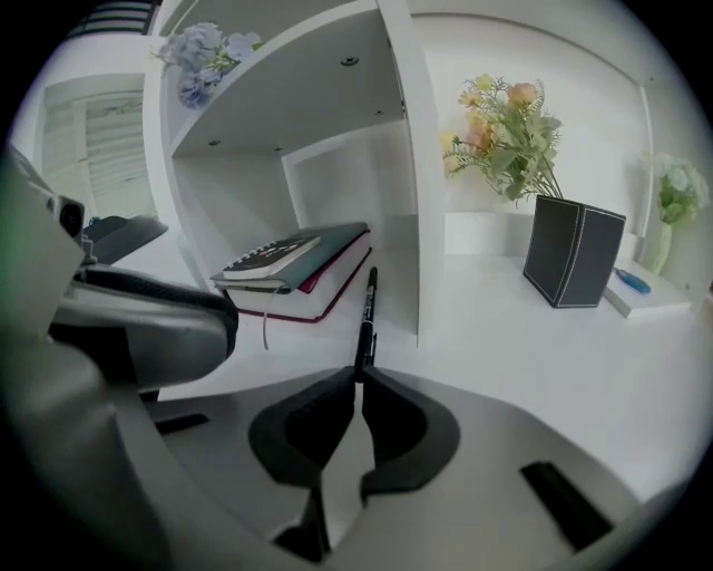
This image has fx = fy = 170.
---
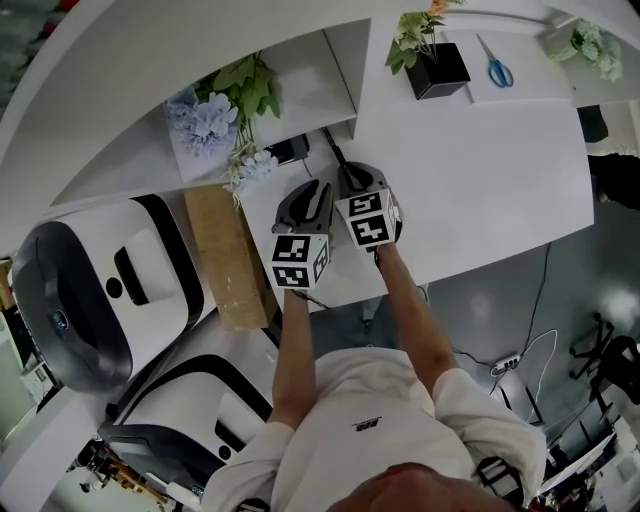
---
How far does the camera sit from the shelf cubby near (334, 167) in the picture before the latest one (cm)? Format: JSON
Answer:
{"value_cm": 29.1}
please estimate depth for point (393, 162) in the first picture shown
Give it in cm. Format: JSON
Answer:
{"value_cm": 25.8}
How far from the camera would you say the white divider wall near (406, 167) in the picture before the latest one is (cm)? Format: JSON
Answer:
{"value_cm": 25.7}
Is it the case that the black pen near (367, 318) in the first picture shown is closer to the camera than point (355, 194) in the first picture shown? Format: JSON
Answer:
{"value": true}
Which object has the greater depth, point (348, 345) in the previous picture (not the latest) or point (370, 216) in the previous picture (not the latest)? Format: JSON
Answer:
{"value": "point (370, 216) in the previous picture (not the latest)"}
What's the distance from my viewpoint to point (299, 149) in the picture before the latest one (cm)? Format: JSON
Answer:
{"value_cm": 27.3}
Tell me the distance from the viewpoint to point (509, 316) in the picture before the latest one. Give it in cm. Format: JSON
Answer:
{"value_cm": 14.3}
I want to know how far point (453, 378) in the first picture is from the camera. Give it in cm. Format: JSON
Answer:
{"value_cm": 10.6}
